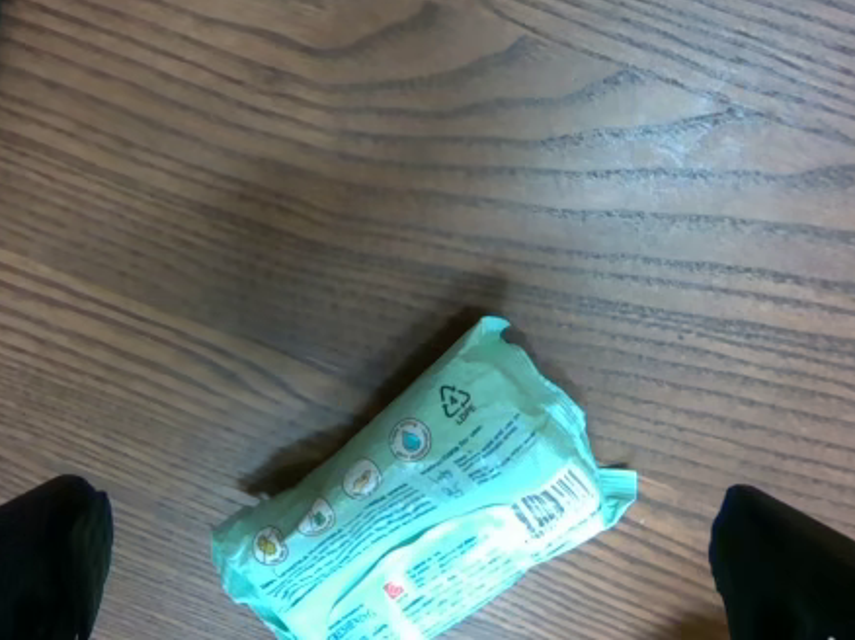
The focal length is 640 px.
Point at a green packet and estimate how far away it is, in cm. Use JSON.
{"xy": [463, 490], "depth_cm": 19.3}
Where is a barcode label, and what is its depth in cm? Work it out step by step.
Location: (563, 502)
Opposite edges: (525, 526), (589, 484)
Size in the image = √((589 - 525)² + (526 - 484)²) = 77 px
Physical size ≈ 2.4 cm
Depth = focal length × physical size / size in the image = 640 × 2.4 / 77 = 19.9 cm
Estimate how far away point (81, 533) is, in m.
0.089
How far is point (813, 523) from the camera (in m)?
0.078
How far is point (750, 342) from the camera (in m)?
0.201
